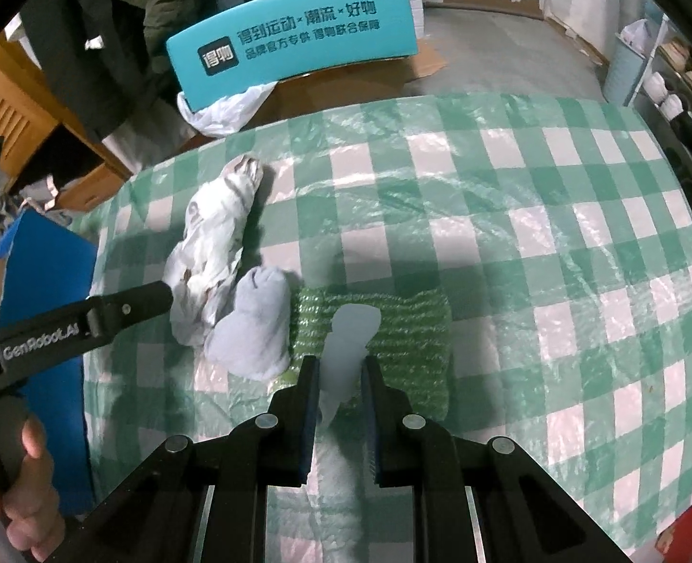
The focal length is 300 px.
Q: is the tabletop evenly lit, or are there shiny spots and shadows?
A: shiny glare spots and soft shadows
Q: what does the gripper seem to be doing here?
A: it seems to be picking up or placing a pale, soft-looking item over a green textured cloth.
Q: Compute the depth of the point at column 395, row 266 in camera coordinates. I need it in mm. Say it as you would aloud.
A: One hundred eighty-nine millimetres
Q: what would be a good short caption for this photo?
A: gripper working over a checked tablecloth
Q: depth of the checked cloth at column 520, row 231
I need it in mm. Say it as you would aloud.
A: One hundred seventy-seven millimetres
